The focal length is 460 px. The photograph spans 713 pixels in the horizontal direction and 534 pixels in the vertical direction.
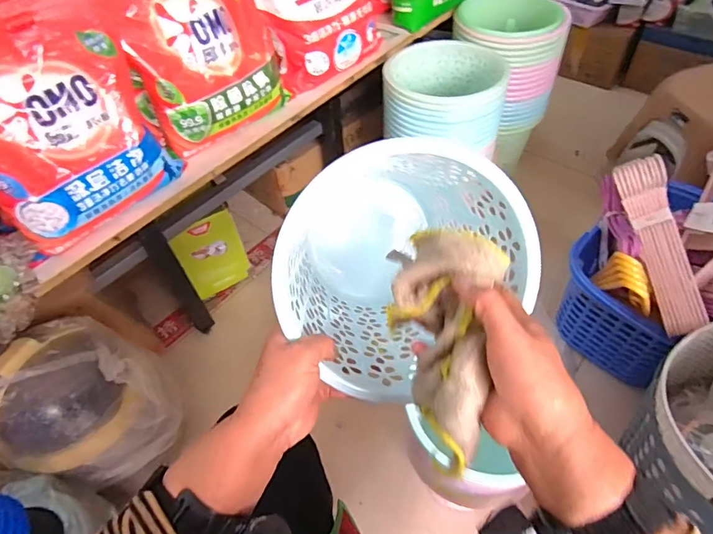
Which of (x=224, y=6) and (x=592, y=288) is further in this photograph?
(x=592, y=288)

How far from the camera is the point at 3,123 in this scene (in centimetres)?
58.8

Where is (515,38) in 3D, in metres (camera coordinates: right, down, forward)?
(0.362, -0.523, 1.041)

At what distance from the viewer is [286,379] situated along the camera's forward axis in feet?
1.172

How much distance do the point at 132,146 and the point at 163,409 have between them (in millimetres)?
436

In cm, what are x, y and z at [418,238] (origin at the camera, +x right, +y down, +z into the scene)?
(5.4, -2.5, 39.5)

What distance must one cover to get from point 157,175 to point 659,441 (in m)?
0.858

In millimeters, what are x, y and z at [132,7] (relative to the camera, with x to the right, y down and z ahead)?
(-328, -382, 669)

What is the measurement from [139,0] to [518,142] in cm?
93.7

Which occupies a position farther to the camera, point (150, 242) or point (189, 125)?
point (150, 242)

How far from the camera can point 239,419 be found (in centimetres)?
34.7

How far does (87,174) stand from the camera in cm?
65.4

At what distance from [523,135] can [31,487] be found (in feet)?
4.209

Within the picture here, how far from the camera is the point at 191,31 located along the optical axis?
0.724 meters

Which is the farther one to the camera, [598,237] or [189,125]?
[598,237]

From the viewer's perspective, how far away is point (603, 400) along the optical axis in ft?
3.230

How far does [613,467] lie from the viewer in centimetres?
26.7

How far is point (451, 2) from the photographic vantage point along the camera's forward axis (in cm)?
108.1

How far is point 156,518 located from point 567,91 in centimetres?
158.0

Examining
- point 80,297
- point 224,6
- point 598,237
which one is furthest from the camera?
point 598,237

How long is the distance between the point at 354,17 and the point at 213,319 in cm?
75.5

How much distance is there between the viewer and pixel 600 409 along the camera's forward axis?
98.7 cm

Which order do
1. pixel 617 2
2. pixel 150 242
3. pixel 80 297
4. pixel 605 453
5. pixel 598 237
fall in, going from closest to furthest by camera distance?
pixel 605 453 → pixel 80 297 → pixel 598 237 → pixel 150 242 → pixel 617 2
